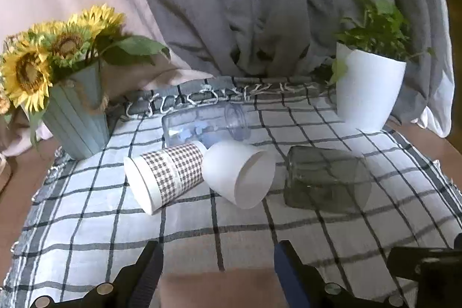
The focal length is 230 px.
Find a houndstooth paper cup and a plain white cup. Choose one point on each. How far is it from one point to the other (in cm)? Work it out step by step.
Houndstooth paper cup: pixel (165, 175), depth ≈ 24.3 cm
Plain white cup: pixel (239, 174), depth ≈ 22.2 cm
Difference in the image plane ≈ 7.8 cm
Depth difference = 24.3 - 22.2 = 2.1 cm
Total distance = sqrt(difference in the image plane^2 + depth difference^2) = sqrt(7.8^2 + 2.1^2) = 8.1 cm
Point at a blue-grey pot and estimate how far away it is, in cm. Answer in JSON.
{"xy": [76, 120], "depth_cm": 32.3}
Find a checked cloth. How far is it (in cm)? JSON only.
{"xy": [295, 231], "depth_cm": 23.6}
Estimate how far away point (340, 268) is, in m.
0.196
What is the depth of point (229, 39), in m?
0.410
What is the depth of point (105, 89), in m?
0.351
